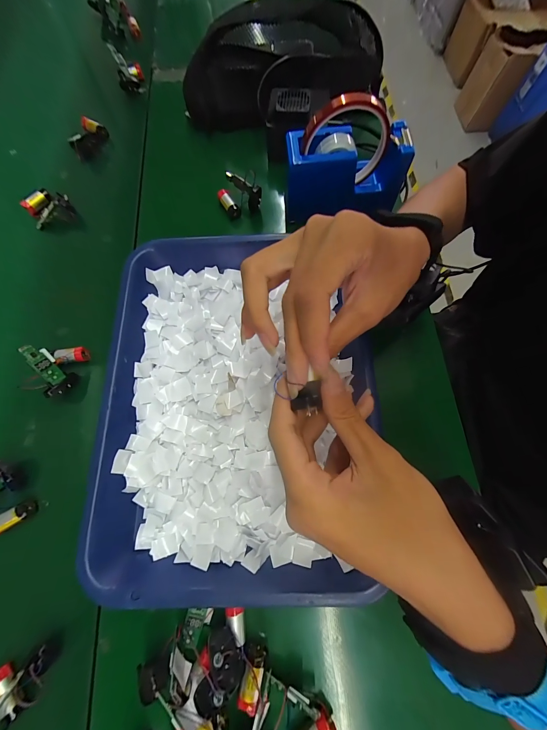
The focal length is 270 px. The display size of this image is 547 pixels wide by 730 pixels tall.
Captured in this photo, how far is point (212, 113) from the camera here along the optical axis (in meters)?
0.377

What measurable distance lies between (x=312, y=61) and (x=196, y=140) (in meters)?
0.178

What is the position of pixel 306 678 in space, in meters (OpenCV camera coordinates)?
(0.027, 0.254, 0.221)

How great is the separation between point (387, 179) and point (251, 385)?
0.273 meters

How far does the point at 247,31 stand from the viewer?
14.30 inches

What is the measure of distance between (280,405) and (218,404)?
0.376 ft

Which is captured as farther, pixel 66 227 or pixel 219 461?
pixel 66 227

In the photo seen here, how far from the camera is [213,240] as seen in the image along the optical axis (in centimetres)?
30.4

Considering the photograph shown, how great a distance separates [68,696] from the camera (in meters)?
0.237

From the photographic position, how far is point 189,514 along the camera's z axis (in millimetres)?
237

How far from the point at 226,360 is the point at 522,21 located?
2.679 m

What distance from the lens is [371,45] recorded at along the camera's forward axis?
1.502 ft

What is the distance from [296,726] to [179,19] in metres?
0.974

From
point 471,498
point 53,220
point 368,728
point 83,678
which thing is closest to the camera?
point 471,498

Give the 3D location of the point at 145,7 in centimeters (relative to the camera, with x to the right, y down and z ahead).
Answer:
(-28.7, -80.1, 61.4)

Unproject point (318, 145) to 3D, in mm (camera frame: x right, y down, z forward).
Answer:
(47, -226, 283)

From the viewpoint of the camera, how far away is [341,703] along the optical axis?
20.8 cm

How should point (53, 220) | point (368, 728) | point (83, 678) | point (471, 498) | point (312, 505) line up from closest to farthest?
1. point (312, 505)
2. point (471, 498)
3. point (368, 728)
4. point (83, 678)
5. point (53, 220)

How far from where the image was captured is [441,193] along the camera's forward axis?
29.5 cm

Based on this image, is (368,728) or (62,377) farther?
(62,377)

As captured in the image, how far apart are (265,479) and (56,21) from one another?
1359 mm

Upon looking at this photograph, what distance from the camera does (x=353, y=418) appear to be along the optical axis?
0.522 feet
